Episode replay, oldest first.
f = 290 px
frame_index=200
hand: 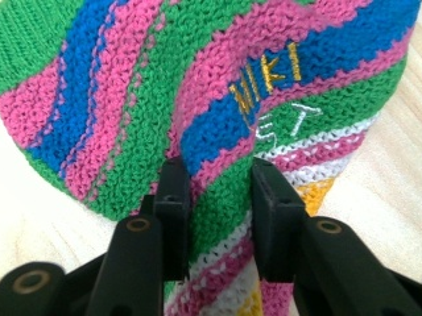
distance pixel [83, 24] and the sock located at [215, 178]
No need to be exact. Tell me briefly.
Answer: approx 6 cm
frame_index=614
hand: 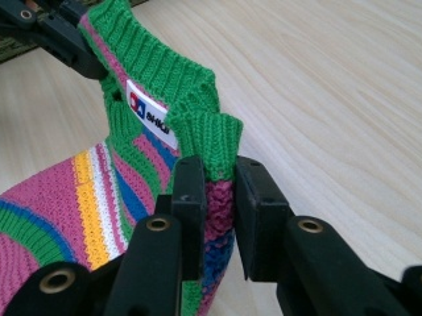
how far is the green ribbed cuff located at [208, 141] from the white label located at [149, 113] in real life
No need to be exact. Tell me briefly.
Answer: Roughly 4 cm in a straight line.
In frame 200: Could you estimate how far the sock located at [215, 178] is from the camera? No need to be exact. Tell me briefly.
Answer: 9 cm, roughly.
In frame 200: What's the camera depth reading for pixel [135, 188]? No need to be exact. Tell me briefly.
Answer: Roughly 9 cm.
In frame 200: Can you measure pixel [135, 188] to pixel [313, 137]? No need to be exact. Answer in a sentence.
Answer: I get 6 cm.
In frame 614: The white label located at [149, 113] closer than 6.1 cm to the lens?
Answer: No
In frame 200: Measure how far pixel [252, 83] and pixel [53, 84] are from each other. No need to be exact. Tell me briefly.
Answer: Best guess: 6 cm.
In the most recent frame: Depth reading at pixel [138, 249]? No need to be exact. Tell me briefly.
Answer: Around 6 cm.
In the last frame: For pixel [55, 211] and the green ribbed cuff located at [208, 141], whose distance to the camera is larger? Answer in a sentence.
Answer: It's pixel [55, 211].
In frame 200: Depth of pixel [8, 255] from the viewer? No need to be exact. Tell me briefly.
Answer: Looks like 11 cm.
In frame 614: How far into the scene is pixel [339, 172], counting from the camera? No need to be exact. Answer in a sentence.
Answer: The camera is 22 cm from pixel [339, 172].
